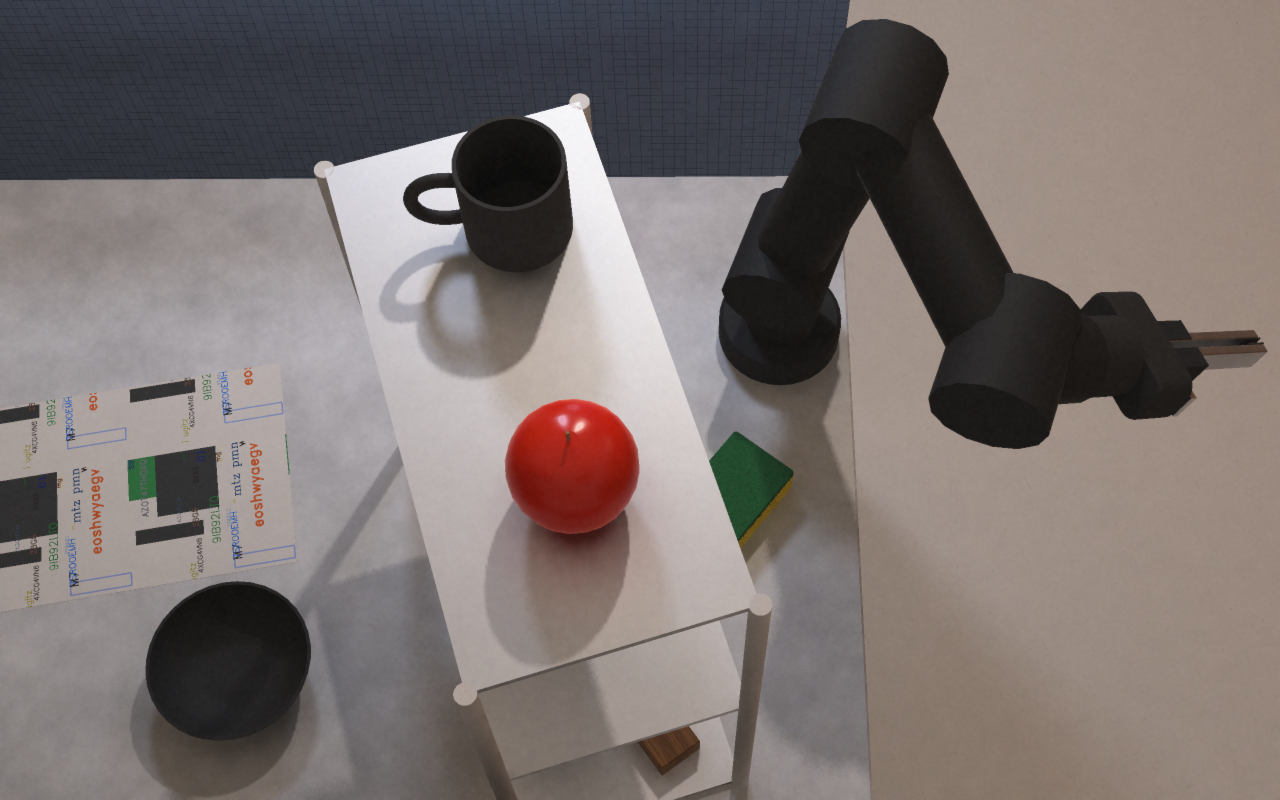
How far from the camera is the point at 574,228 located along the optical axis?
1181 millimetres

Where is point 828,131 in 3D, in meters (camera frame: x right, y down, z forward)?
(0.140, -0.199, 1.251)

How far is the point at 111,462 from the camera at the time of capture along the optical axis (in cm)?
160.0

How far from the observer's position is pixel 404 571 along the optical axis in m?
1.544

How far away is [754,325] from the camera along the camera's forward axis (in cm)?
158.7

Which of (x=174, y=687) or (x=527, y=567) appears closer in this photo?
(x=527, y=567)

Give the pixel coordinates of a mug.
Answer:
[505,178]

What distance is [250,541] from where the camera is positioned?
156.0 cm

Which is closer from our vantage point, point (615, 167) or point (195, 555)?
point (195, 555)

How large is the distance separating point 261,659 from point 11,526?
0.922 ft

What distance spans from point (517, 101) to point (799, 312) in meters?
0.545

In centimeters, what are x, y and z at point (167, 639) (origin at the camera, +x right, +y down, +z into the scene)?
(-41.6, 21.1, 148.7)

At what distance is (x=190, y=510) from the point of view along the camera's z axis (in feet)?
5.170

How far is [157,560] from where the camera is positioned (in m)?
1.554

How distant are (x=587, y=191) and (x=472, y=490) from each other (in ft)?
0.789

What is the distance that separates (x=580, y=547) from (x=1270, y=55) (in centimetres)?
227.7

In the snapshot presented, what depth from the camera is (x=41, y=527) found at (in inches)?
61.88

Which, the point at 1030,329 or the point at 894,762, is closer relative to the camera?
the point at 1030,329
